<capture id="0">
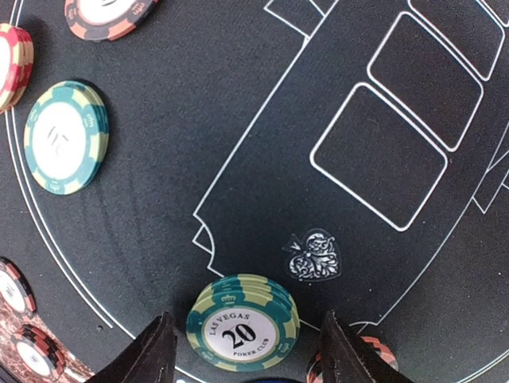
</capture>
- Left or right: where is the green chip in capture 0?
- left
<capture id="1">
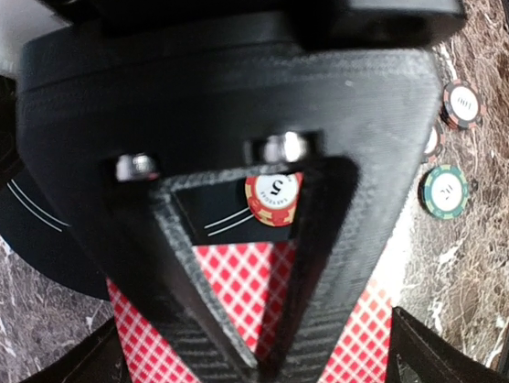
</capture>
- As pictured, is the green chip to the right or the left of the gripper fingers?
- right
